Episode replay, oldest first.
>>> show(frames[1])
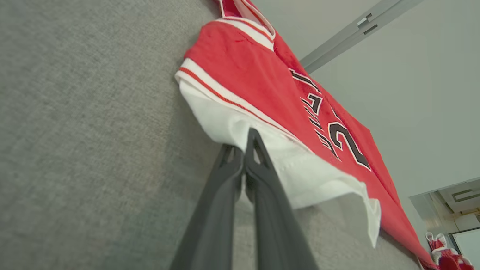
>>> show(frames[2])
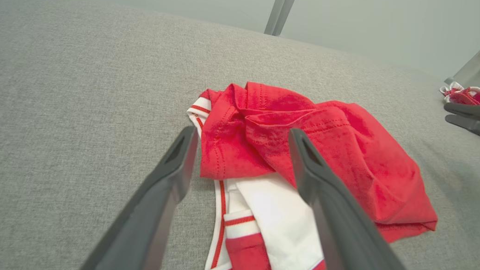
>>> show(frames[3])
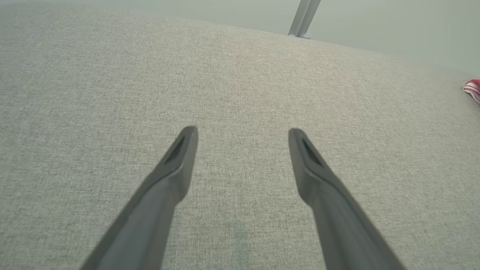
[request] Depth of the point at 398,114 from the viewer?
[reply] Around 11.1 inches.
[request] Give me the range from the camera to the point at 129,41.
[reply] Around 10.4 inches.
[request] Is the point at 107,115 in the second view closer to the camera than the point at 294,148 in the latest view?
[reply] No.
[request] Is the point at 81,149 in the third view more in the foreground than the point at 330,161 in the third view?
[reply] Yes.
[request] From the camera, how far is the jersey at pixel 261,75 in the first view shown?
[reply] Around 7.0 inches.
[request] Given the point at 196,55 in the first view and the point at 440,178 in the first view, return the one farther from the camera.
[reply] The point at 440,178 in the first view.
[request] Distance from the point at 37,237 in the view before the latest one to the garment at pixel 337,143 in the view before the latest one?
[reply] Around 8.4 inches.
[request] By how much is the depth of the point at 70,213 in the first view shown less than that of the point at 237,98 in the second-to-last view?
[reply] 4.5 inches.
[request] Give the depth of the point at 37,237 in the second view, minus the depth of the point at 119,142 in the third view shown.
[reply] -1.6 inches.
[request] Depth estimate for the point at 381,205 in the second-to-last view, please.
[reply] Around 6.9 inches.
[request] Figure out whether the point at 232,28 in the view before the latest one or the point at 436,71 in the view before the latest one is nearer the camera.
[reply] The point at 232,28 in the view before the latest one.
